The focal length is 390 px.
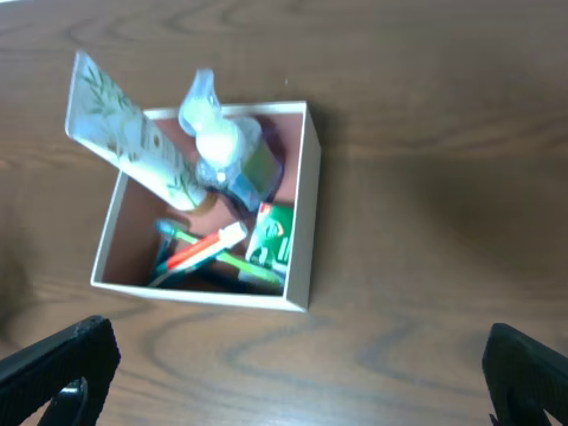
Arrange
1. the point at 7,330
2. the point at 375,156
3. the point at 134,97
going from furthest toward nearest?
the point at 134,97 → the point at 7,330 → the point at 375,156

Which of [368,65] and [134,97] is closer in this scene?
[368,65]

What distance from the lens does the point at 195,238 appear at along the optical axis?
17.59 inches

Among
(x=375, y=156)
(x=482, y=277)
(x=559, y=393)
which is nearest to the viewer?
(x=559, y=393)

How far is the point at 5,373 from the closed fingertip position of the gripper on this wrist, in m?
0.058

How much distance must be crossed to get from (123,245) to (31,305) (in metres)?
0.182

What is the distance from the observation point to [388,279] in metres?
0.384

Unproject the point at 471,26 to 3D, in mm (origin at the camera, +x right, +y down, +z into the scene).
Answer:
(232, -230, 463)

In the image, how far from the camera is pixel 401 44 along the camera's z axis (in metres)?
0.479

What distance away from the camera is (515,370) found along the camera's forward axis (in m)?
0.080

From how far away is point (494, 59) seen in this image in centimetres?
44.0

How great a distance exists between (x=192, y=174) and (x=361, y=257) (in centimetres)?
19.6

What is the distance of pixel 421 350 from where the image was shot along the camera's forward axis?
35.4 centimetres

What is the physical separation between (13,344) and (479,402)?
512 mm

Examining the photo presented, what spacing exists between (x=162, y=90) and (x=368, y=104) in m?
0.293

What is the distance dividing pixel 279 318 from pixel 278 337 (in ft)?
0.061

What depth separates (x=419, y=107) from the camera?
1.450 feet

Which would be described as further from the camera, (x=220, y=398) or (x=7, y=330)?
(x=7, y=330)

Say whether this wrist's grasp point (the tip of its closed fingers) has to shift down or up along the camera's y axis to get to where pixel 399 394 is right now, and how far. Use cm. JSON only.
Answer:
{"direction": "down", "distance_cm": 13.1}

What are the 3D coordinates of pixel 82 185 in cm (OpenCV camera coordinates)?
(-27.2, -3.8, 52.5)

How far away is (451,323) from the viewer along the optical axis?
1.166 feet

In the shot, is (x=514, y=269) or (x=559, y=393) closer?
(x=559, y=393)

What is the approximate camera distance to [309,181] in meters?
0.387

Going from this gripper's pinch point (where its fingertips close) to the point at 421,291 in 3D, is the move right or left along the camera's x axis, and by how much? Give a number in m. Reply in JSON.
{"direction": "right", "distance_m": 0.133}

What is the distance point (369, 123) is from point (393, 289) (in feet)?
0.640

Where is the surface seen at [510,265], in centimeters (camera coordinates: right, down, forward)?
(21.7, 5.0, 36.0)

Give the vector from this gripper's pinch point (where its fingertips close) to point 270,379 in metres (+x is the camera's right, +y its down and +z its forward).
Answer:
(-0.015, 0.129, 0.284)
